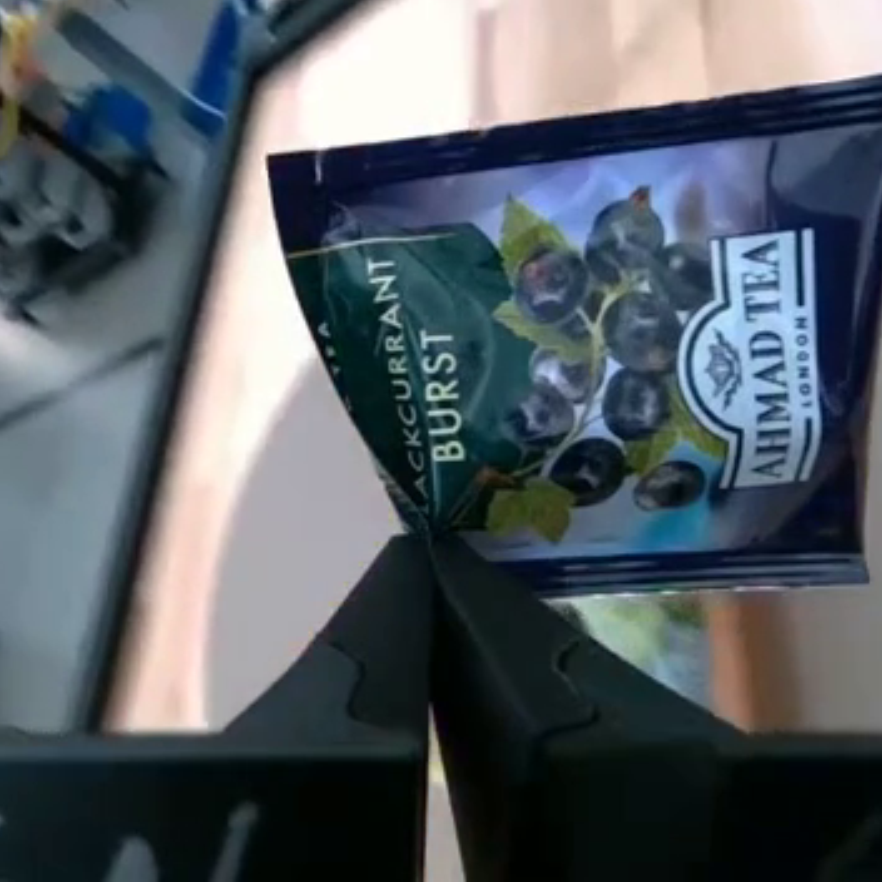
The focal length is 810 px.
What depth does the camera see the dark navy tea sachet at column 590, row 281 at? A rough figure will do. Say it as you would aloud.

ninety-nine millimetres

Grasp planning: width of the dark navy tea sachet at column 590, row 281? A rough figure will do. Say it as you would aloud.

sixty-six millimetres

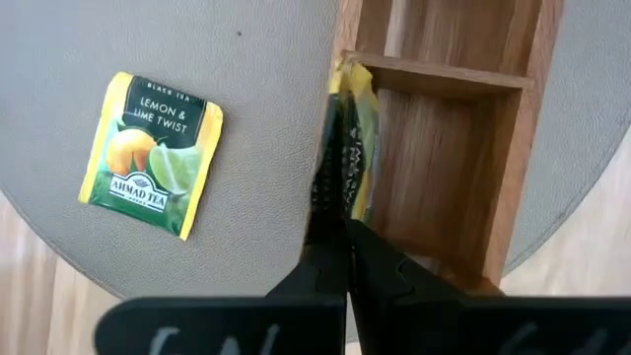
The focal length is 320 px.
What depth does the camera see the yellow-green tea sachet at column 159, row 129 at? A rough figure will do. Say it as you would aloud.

one hundred seventy-one millimetres

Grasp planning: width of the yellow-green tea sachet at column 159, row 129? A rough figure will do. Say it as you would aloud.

sixty-six millimetres

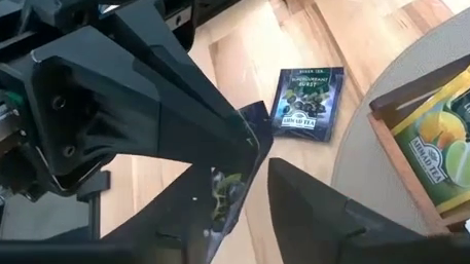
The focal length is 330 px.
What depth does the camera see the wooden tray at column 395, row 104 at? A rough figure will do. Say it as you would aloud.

two hundred twenty-two millimetres

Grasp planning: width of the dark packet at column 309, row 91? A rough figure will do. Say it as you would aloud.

sixty-two millimetres

